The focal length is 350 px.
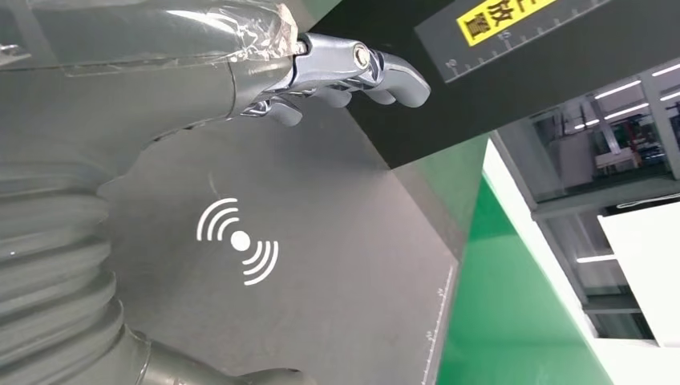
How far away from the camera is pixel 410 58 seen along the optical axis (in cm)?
25.8

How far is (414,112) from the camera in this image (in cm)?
28.5
